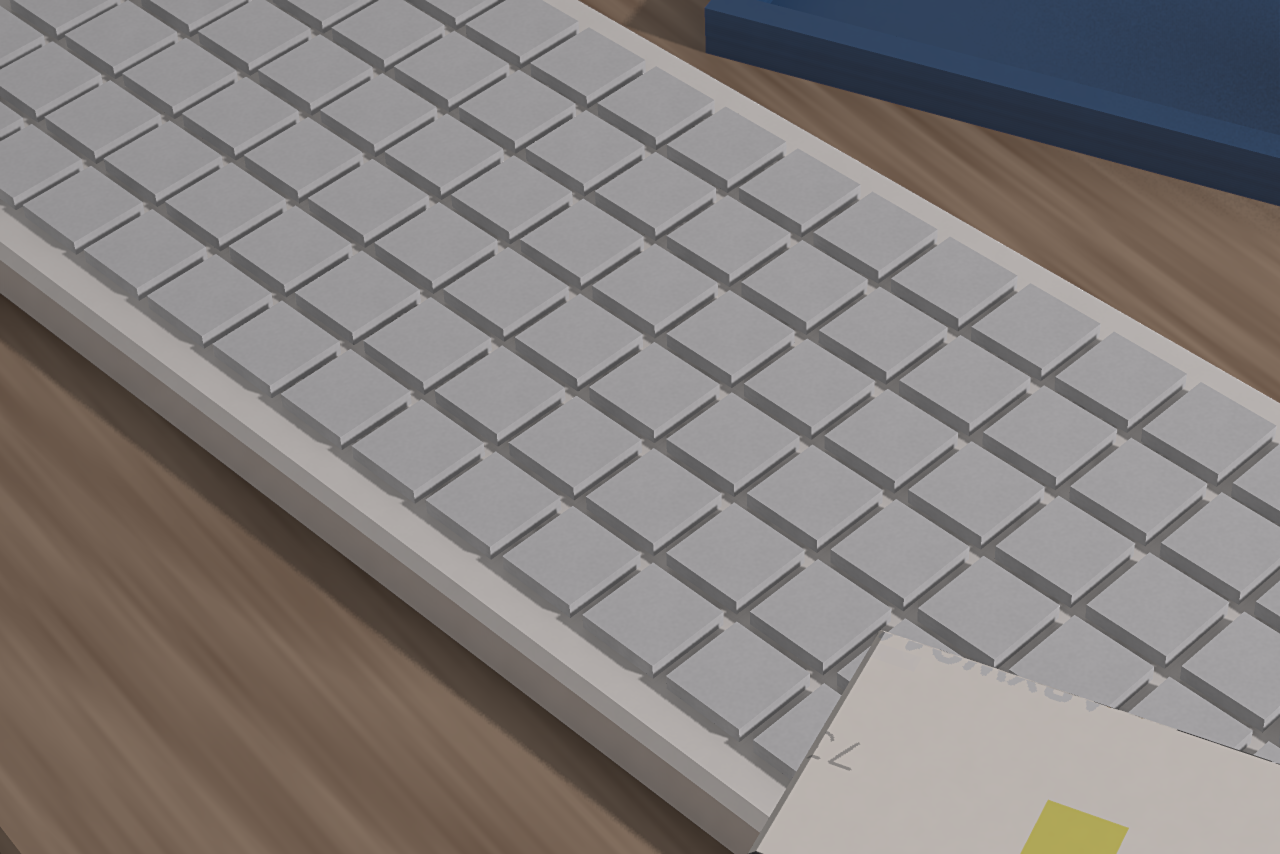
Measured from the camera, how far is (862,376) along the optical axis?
518mm

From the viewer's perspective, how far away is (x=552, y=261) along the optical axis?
21.43 inches

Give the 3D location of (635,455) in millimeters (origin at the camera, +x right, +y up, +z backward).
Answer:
(-1, -5, -510)

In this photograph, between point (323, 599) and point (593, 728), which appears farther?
point (323, 599)

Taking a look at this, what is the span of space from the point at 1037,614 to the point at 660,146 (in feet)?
0.46

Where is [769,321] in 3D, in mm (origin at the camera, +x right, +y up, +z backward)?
(23, 19, -530)

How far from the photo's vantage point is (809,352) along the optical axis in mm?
523

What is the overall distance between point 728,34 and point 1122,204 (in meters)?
0.09

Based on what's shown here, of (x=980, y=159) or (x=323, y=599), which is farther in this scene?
(x=980, y=159)

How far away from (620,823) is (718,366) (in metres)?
0.09

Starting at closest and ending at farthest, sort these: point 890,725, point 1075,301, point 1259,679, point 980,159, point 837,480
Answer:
point 890,725 → point 1259,679 → point 837,480 → point 1075,301 → point 980,159

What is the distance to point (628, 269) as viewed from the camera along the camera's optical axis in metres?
0.54

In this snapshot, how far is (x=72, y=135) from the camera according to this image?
576 mm

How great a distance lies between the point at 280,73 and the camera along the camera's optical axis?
1.929ft

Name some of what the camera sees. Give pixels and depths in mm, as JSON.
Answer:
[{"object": "keyboard", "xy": [632, 374], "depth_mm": 521}]

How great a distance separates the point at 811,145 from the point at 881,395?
7.4cm

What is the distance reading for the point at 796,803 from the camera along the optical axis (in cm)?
25.8

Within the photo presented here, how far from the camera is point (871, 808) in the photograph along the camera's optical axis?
0.844 feet
